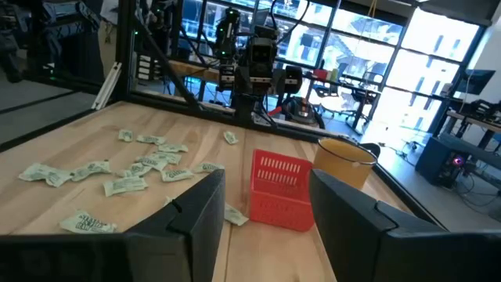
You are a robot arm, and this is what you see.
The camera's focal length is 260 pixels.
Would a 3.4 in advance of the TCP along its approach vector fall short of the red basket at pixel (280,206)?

Yes

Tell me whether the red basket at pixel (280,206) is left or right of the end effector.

I'm going with right.

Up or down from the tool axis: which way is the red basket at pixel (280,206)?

Shift down.

